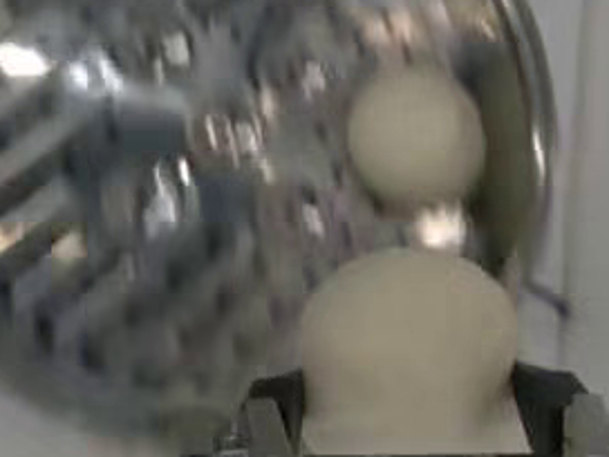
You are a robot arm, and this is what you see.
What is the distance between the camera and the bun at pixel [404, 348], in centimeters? 23.0 centimeters
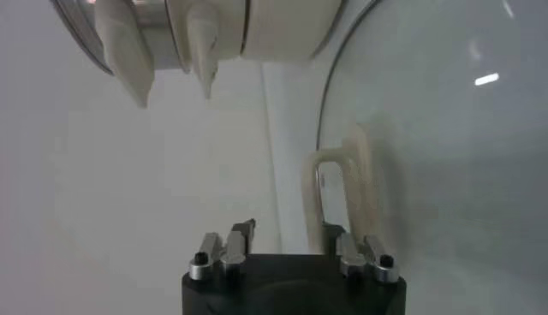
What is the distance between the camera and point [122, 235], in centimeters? 55.4 centimeters
